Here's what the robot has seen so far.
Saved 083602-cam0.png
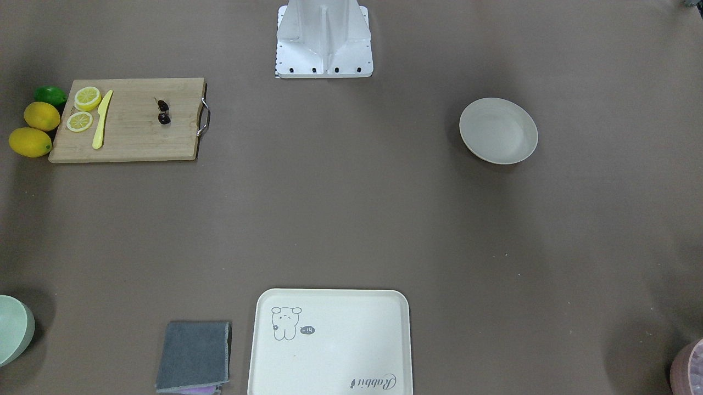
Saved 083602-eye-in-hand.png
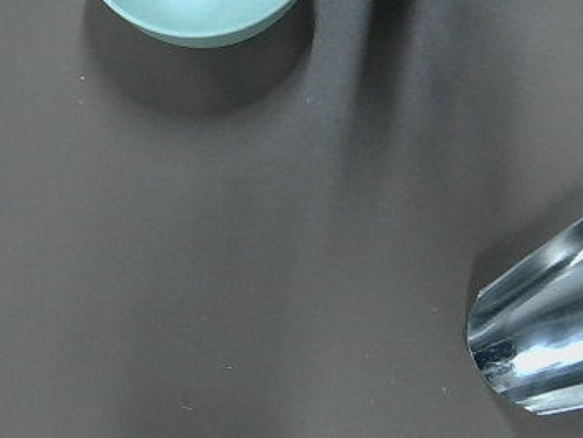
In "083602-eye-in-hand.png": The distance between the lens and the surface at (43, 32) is 452 millimetres.
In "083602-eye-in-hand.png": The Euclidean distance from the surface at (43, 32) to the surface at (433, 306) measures 275 millimetres.
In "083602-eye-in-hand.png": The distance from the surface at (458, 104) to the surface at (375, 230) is 84 millimetres.
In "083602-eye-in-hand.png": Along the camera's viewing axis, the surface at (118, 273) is 422 millimetres out.
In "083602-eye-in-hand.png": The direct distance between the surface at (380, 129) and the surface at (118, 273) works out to 167 millimetres.
